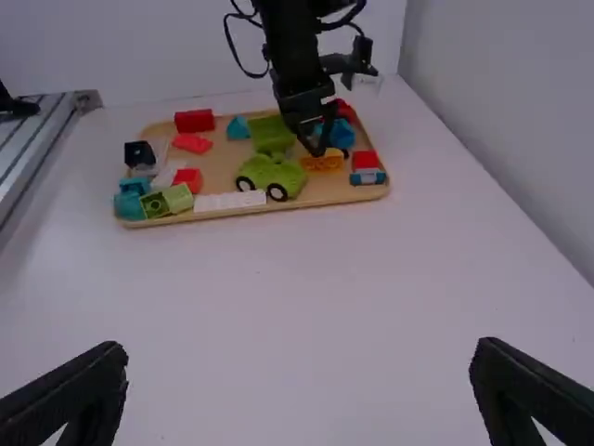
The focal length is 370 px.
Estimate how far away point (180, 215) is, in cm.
47.6
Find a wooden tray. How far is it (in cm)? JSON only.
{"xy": [325, 190], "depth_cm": 50.7}
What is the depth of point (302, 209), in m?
0.486
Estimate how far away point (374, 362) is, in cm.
33.1
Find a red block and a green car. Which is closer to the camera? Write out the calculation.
Red block: at (192, 121), depth ≈ 62.6 cm
Green car: at (283, 178), depth ≈ 48.7 cm
Comparison: 48.7 < 62.6
Closer: green car
